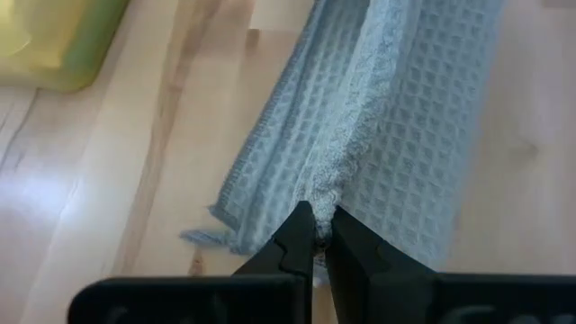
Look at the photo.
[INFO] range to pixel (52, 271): 162 mm
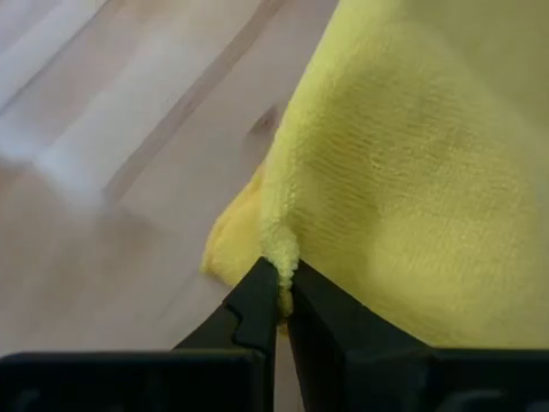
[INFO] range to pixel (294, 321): 86 mm
